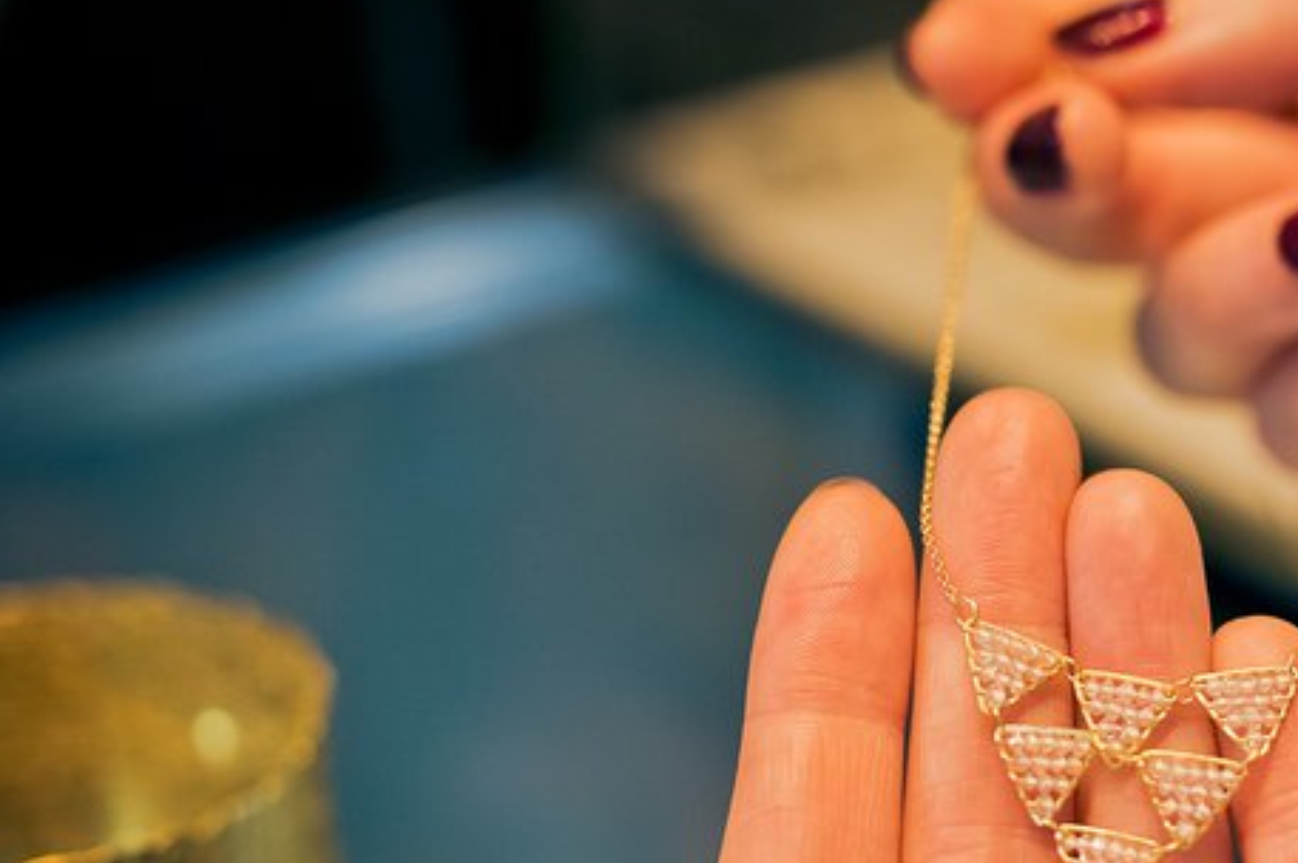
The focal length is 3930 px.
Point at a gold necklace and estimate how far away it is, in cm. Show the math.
Position in the image: (1106, 691)
Opposite edges: (952, 197), (1180, 850)
Apparent size = sqrt((1180 - 952)^2 + (850 - 197)^2) = 692 px
Actual size ≈ 6.5 cm
Depth = focal length * actual size / apparent size = 3930 * 6.5 / 692 = 36.9 cm
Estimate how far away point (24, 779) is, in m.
0.447
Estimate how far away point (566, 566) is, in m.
0.519
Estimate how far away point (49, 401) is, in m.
0.555
